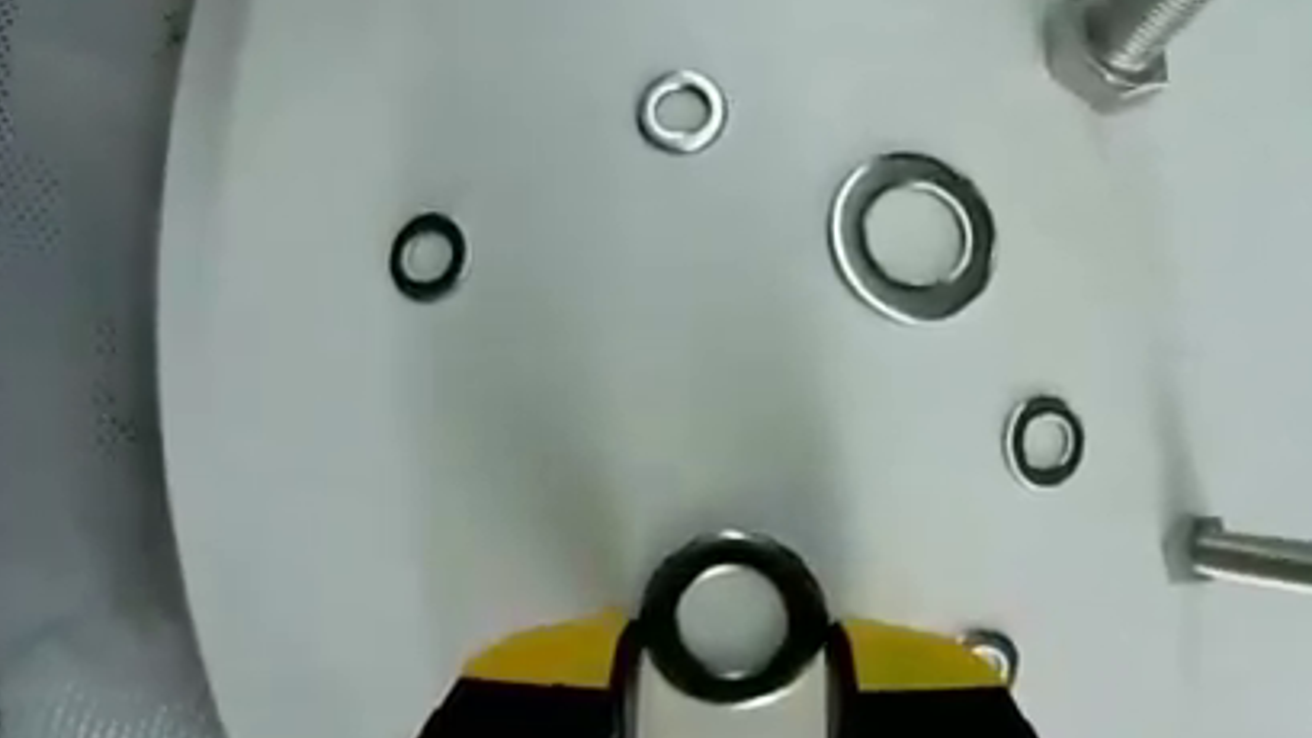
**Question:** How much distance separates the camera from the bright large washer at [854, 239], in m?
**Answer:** 0.133 m

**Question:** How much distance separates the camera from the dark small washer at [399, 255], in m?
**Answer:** 0.136 m

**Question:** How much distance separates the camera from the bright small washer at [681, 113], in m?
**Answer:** 0.139 m

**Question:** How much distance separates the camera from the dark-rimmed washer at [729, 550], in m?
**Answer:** 0.124 m

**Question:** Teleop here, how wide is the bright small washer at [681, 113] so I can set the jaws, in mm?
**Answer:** 19 mm

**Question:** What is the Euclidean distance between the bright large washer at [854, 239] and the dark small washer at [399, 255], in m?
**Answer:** 0.096 m

